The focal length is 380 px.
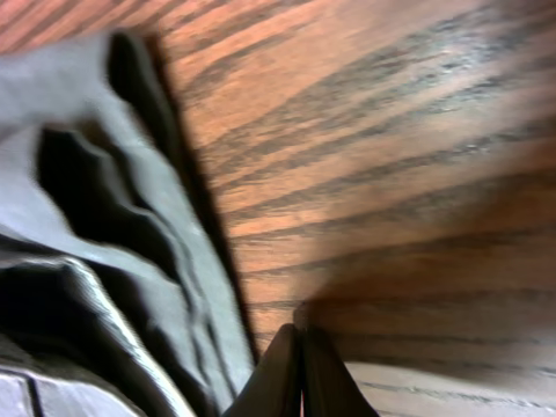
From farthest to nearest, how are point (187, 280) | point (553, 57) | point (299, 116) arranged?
point (187, 280), point (299, 116), point (553, 57)

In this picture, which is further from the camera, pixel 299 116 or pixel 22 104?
pixel 22 104

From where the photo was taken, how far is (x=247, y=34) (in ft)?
0.230

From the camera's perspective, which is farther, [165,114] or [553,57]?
[165,114]

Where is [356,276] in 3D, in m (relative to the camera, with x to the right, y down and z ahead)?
(0.017, 0.014, 0.080)

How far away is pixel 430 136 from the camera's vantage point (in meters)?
0.060

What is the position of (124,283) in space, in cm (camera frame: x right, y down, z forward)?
(-4.4, 2.2, 11.2)

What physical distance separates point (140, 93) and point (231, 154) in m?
0.026

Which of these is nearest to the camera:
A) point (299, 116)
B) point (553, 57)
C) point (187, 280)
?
point (553, 57)

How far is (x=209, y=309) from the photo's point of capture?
0.104 m

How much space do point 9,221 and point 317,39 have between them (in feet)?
0.327

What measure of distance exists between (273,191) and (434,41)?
4.3cm

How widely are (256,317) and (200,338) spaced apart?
1.8 cm

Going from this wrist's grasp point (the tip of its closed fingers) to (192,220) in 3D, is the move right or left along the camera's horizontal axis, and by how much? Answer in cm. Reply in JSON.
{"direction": "left", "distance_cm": 2.7}

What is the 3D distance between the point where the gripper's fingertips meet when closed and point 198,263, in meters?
0.033

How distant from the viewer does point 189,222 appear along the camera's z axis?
9.5cm

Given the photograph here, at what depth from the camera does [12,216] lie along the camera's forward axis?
4.24 inches

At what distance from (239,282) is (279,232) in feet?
0.077

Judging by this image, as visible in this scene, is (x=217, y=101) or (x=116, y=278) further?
(x=116, y=278)

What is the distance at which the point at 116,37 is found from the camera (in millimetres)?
84

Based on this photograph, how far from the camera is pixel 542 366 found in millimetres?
65

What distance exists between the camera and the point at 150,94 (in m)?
0.087

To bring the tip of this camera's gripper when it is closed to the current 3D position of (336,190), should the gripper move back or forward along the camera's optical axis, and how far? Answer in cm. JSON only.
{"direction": "back", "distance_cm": 2.1}

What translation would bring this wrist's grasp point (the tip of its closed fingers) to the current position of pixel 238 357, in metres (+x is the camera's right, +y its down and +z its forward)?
(-0.017, 0.007, 0.012)

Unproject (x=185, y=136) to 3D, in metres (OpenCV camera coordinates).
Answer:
(-0.021, -0.017, 0.090)

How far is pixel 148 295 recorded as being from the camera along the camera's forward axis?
0.362 feet

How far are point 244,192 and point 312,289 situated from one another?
0.027 m
